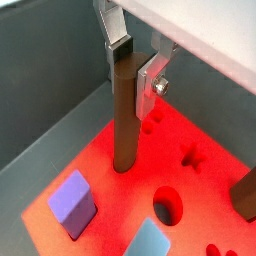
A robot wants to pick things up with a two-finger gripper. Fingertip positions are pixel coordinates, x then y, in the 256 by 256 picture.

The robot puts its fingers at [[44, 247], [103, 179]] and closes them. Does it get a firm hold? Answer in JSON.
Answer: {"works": true}

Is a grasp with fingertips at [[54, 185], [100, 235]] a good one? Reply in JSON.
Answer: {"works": true}

